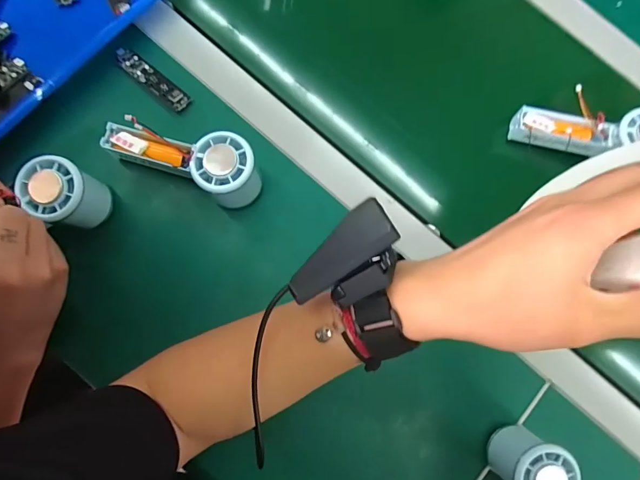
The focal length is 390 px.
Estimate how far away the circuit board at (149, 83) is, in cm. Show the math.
Edge pixels: (116, 50), (186, 108)
Real size ≈ 9.6 cm
Size in the image = √((186 − 116)² + (108 − 50)²) = 91 px
Distance from the camera = focal length × real size / size in the image = 390 × 9.6 / 91 = 41.1 cm
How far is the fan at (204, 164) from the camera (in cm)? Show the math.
Edge pixels: (107, 122), (260, 193)
Real size ≈ 16.2 cm
Size in the image = √((260 − 107)² + (193 − 122)²) = 169 px
Distance from the camera = focal length × real size / size in the image = 390 × 16.2 / 169 = 37.4 cm
